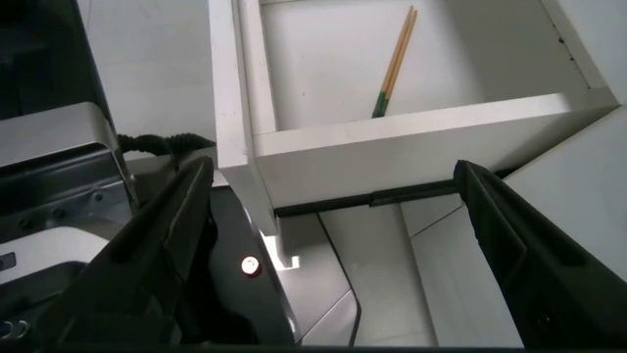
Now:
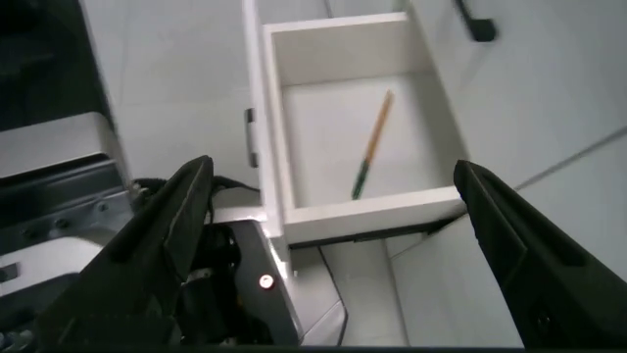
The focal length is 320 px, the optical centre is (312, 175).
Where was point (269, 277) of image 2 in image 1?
[254, 260]
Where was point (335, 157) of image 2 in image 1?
[340, 91]
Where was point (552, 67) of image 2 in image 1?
out of view
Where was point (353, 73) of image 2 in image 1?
out of view
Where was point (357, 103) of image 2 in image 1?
[368, 23]
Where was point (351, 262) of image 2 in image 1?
[361, 244]
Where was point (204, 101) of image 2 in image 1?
[185, 61]
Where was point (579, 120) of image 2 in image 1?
out of view
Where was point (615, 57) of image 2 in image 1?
out of view
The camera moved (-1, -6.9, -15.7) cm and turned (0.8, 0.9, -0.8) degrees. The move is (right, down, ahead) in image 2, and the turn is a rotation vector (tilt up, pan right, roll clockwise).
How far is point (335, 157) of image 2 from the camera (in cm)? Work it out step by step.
Same point in image 1: (340, 91)
Lens distortion: small
Corrected for the turn = (340, 91) rotated by (-0.8, -0.9, 0.8) degrees = (336, 96)
Disparity in y = 96 - 157 = -61 px
Pixels from centre = 96 - 175 = -79 px
Depth = (focal length * move down - pixels from centre * move ahead) / disparity = (320 * (-6.9) - (-79) * (-15.7)) / (-61) = (-2208 - 1240.3) / (-61) = -3448.3 / (-61) = 56.5 cm
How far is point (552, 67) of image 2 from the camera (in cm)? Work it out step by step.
Same point in image 1: out of view, so can't triangulate
Estimated depth ~ 23.7 cm
